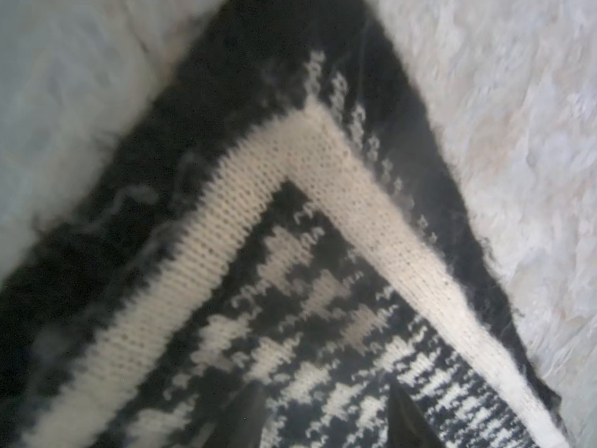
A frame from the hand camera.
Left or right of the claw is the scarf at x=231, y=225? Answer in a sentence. The side of the gripper that the scarf at x=231, y=225 is on is the left.
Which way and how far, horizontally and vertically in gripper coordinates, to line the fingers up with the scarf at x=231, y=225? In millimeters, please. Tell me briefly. Move 28 mm to the left and 45 mm up.
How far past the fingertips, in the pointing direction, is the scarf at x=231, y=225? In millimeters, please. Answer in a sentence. The along-axis distance from the fingertips to the scarf at x=231, y=225 works out to 16 mm.
